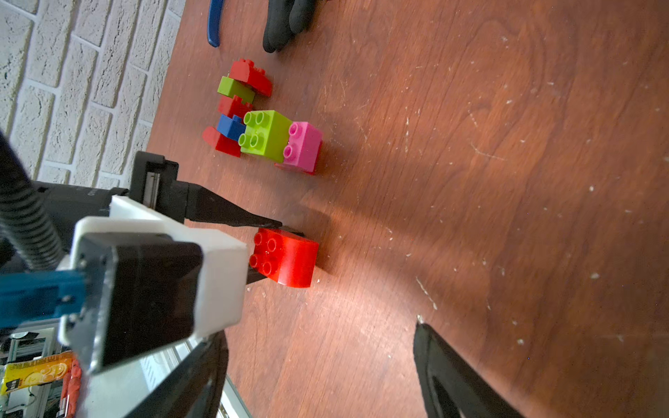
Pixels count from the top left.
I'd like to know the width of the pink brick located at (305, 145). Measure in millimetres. 25 mm
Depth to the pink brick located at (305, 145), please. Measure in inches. 6.9 in
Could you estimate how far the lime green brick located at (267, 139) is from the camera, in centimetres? 16.8 cm
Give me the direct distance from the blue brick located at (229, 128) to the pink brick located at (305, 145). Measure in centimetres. 12.7 cm
